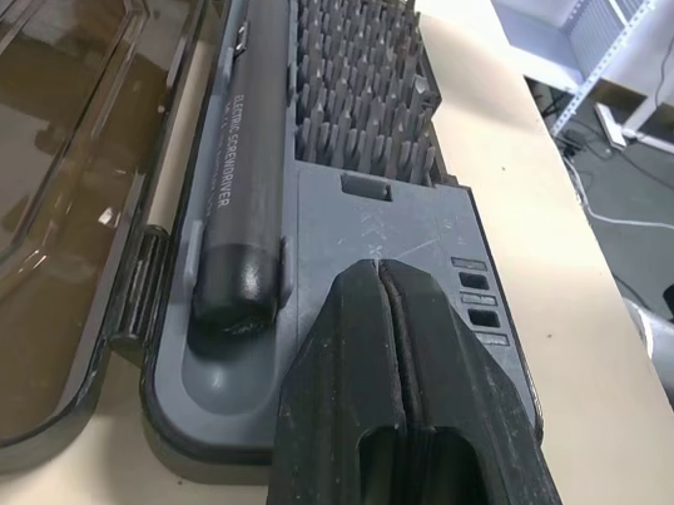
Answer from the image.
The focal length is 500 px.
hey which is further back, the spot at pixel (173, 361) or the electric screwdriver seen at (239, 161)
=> That's the electric screwdriver seen at (239, 161).
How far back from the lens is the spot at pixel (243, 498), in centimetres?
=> Maybe 9.0 cm.
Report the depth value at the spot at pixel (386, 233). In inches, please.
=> Looks like 4.9 in.
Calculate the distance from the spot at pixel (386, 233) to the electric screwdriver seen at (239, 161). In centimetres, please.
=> Roughly 4.1 cm in a straight line.
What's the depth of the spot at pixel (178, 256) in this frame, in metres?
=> Roughly 0.102 m from the viewpoint.
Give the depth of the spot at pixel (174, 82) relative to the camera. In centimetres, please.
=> Around 15.4 cm.
